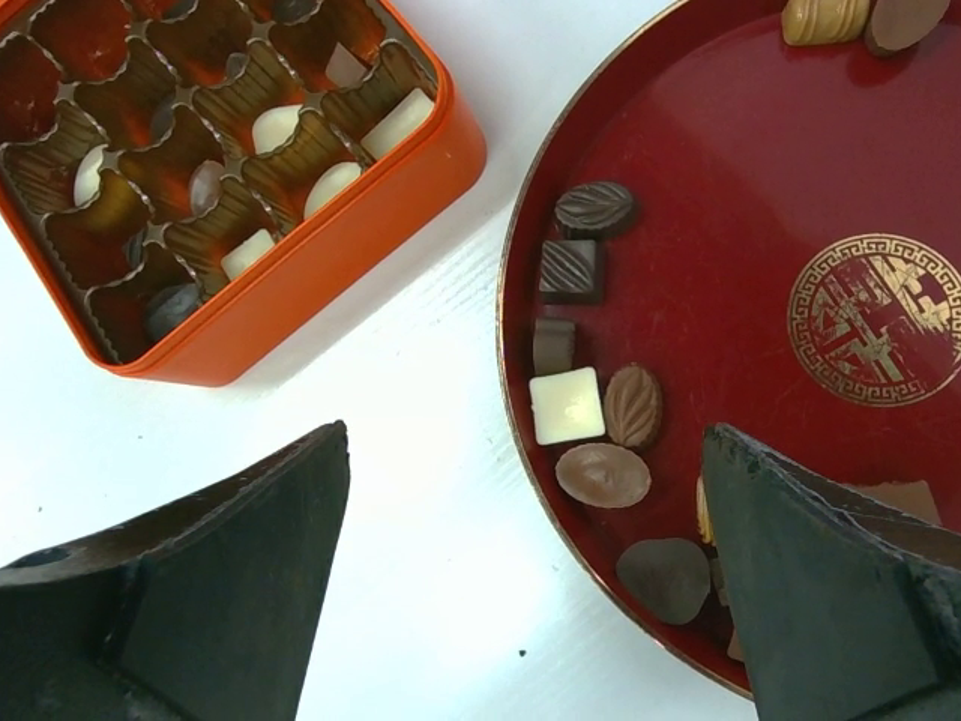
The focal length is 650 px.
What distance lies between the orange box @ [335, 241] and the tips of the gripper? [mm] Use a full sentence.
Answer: Distance from the claw tips to the orange box @ [335, 241] is estimated at 152 mm.
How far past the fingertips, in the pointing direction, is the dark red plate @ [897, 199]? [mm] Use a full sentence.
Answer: The approach depth from the fingertips to the dark red plate @ [897, 199] is about 135 mm.
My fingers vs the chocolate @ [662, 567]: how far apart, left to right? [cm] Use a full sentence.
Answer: Measured sideways from the fingers, the position of the chocolate @ [662, 567] is 5.1 cm right.
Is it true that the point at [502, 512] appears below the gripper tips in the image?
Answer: Yes.
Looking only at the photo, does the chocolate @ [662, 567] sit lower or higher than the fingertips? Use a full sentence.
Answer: In the photo, the chocolate @ [662, 567] appears lower than the fingertips.
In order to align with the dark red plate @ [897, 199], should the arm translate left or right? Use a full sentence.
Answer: The lateral correction needed for the dark red plate @ [897, 199] is to the right.
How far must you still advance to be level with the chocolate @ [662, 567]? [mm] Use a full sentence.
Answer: In the gripper's forward direction, the gap from the tips to the chocolate @ [662, 567] measures 13 mm.
